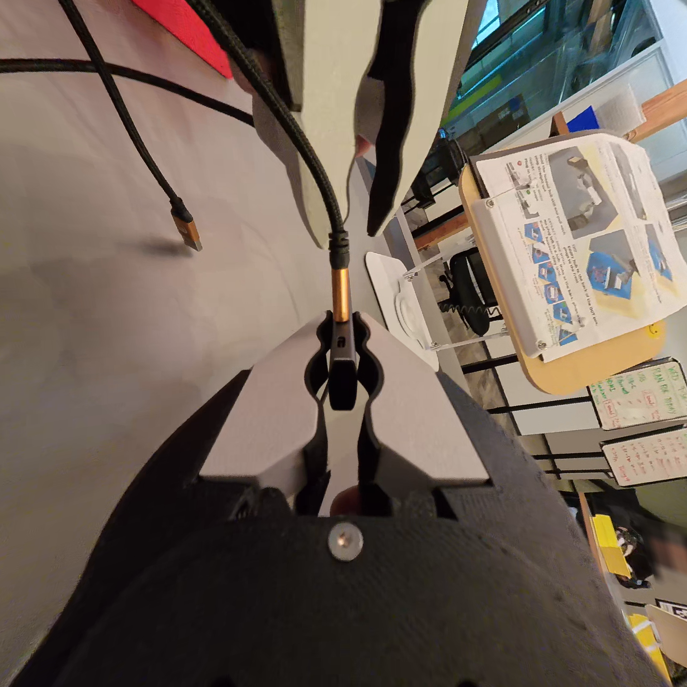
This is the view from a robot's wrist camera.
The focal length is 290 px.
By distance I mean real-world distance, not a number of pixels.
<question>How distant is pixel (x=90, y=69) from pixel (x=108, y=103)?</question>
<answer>2.2 centimeters</answer>
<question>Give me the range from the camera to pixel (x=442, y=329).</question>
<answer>66.5 centimeters</answer>
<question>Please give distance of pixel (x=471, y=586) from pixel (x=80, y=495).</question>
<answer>16.9 centimeters</answer>
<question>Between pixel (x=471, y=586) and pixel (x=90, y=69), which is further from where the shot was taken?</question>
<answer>Pixel (x=90, y=69)</answer>
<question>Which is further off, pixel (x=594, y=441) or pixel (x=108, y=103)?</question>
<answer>Pixel (x=594, y=441)</answer>
